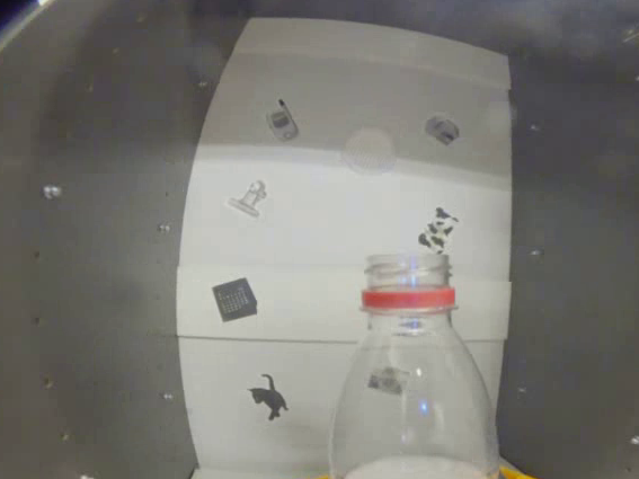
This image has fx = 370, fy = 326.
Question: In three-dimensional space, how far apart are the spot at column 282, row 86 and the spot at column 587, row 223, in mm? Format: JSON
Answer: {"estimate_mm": 366}

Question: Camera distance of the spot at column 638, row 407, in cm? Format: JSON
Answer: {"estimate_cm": 14.8}

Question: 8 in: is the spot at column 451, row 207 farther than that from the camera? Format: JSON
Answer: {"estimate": true}

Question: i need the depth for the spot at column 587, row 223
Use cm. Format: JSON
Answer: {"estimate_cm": 24.6}

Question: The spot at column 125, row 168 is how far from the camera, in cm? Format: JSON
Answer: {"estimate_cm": 21.8}

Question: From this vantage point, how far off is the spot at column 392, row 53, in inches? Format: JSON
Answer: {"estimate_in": 16.3}

